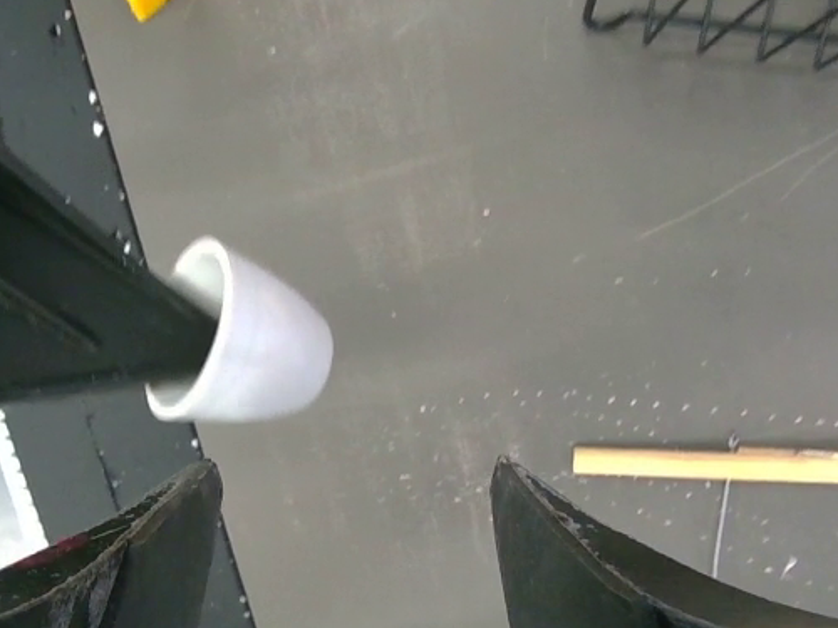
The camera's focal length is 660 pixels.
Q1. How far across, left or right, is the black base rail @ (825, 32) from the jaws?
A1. Right by 21.8 centimetres

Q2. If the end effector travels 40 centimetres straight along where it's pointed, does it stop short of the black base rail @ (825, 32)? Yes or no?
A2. No

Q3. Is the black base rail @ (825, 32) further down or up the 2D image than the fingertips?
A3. Up

